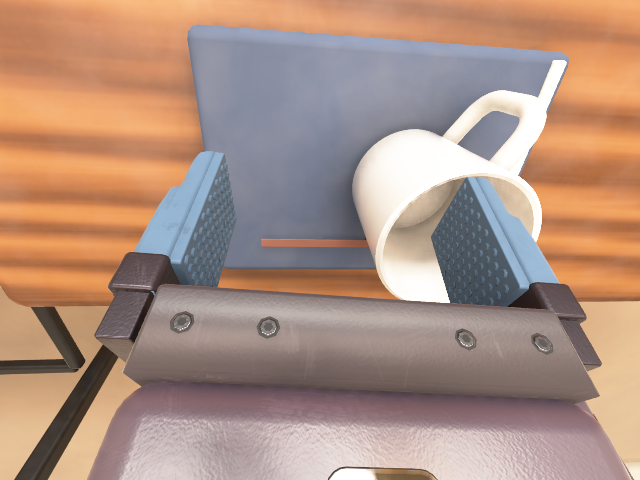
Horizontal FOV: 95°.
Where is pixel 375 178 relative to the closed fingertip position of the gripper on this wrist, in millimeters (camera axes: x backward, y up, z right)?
(-55, 21, 25)

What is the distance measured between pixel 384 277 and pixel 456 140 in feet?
0.36

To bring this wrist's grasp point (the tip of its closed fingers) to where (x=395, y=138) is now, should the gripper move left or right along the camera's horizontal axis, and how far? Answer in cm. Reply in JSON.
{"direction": "right", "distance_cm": 4.3}

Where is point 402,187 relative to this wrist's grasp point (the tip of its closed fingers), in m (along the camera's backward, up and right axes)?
(-0.022, 0.010, 0.033)

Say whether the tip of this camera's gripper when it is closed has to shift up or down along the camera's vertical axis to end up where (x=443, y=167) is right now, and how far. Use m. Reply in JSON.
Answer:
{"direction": "up", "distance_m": 0.018}

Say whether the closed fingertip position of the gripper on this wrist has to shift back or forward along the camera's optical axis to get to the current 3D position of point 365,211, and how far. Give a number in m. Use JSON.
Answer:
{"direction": "forward", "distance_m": 0.056}

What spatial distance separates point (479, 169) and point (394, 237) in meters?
0.11

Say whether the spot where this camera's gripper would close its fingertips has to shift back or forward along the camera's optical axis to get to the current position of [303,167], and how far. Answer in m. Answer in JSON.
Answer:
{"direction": "forward", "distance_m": 0.099}

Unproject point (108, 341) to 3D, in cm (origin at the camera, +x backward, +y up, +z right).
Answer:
(-6.6, -2.3, -4.7)

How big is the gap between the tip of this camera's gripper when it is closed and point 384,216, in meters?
0.04

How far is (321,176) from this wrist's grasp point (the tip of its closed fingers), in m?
0.11

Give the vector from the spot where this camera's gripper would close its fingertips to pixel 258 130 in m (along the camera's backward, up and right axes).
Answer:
(-0.082, 0.061, -0.053)

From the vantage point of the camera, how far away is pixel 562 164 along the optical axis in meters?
0.27

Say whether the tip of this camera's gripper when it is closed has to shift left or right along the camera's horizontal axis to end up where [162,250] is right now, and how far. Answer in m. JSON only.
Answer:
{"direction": "left", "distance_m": 0.052}

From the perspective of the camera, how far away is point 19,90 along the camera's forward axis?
0.21 m

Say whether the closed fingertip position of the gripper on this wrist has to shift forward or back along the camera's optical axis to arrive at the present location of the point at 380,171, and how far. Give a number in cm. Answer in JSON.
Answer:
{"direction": "forward", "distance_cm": 5.4}

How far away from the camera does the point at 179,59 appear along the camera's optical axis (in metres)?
0.21

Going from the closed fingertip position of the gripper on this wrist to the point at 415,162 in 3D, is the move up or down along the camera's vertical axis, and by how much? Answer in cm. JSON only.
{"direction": "up", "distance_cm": 2.5}

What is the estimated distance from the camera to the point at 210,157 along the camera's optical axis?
4.26 inches

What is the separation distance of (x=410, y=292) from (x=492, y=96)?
12.6 cm
